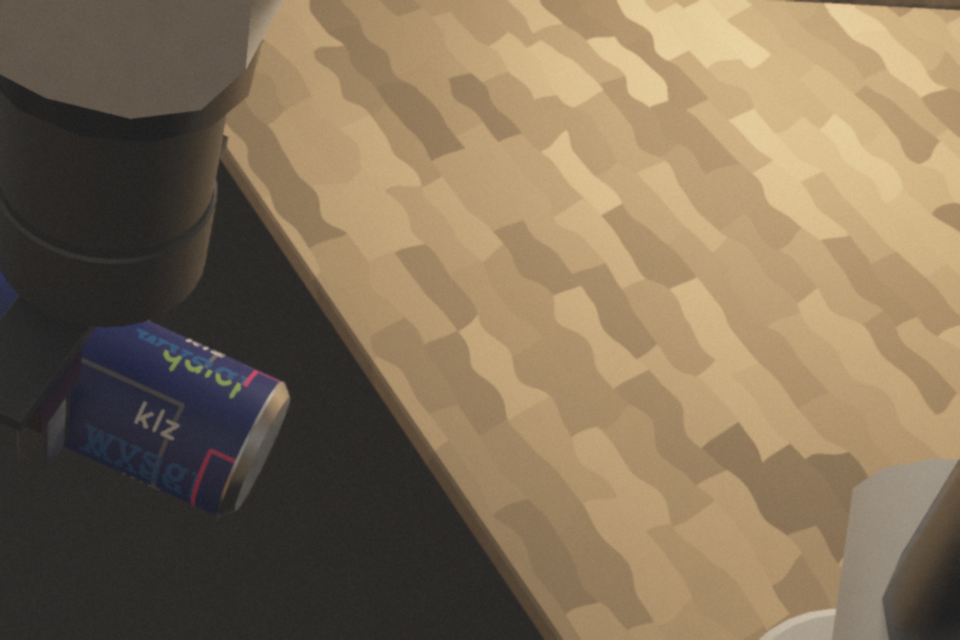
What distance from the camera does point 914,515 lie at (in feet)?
1.310

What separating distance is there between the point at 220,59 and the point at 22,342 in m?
0.145

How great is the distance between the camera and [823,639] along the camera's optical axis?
0.546 meters

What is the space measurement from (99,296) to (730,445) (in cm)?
39.0

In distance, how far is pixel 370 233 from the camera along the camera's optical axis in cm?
71.0

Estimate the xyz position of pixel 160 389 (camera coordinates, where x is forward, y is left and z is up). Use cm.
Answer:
(40.5, 10.9, -2.4)

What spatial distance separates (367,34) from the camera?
31.35 inches

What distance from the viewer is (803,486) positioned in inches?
24.55

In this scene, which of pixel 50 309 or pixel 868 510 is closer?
pixel 50 309

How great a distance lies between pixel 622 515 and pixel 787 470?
9.3cm

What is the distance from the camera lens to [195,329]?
1.535 meters

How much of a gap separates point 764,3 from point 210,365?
0.543 m

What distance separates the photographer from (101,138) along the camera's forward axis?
0.292 m

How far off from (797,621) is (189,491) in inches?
11.67

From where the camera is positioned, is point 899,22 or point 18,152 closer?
point 18,152

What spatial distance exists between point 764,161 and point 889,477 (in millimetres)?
359

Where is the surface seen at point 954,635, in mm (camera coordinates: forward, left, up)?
(332, -133, -88)

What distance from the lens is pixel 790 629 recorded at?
1.798 feet

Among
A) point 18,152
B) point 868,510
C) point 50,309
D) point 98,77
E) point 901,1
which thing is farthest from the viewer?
point 868,510

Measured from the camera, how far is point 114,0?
0.762ft

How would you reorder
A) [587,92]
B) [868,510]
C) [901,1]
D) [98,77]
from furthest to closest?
[587,92] > [868,510] > [98,77] > [901,1]

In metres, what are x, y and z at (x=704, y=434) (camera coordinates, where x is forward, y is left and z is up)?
(0.640, -0.121, -0.062)
